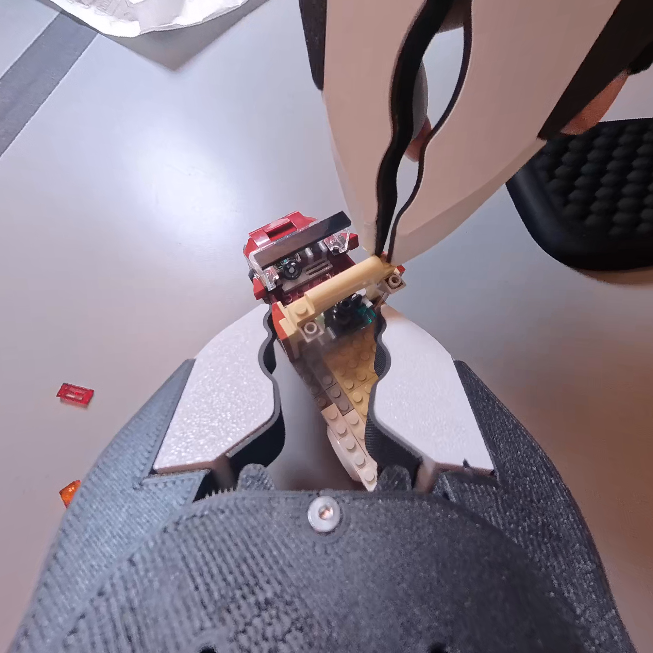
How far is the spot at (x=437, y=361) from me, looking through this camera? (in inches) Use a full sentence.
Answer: The z-distance from the camera to the spot at (x=437, y=361) is 3.6in.
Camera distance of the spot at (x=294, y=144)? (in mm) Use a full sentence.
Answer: The camera is separated from the spot at (x=294, y=144) by 226mm.
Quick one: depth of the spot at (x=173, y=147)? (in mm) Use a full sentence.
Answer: The estimated depth of the spot at (x=173, y=147) from the camera is 219mm.
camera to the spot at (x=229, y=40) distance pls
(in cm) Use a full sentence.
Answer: The spot at (x=229, y=40) has a depth from the camera of 26.5cm.
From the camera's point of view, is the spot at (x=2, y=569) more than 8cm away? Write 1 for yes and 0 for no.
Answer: 1
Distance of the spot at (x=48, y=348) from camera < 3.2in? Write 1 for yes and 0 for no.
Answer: 0
